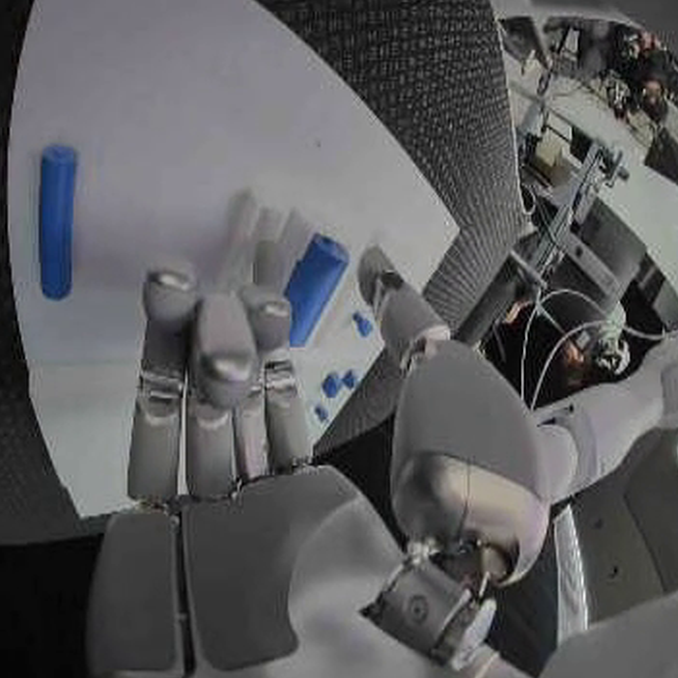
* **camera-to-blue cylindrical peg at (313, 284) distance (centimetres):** 15.3
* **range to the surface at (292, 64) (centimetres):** 9.1
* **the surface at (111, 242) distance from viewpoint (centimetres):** 8.6
